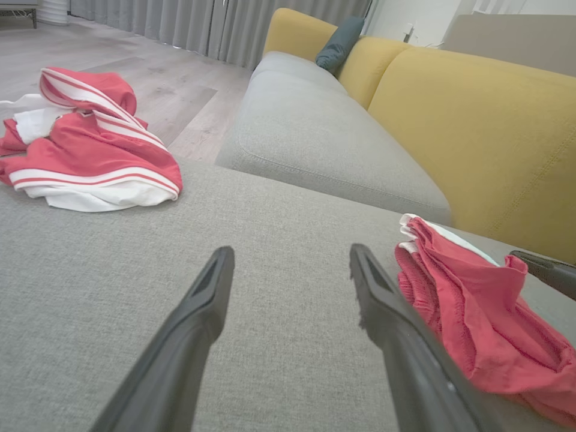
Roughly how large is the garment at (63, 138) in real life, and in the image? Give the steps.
Actual size: about 18.8 cm
Opposite edges: (5, 133), (166, 148)
Size in the image = sqrt((166 - 5)^2 + (148 - 133)^2) = 162 px
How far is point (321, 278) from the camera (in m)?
0.27
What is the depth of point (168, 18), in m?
3.08
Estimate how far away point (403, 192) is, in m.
0.66
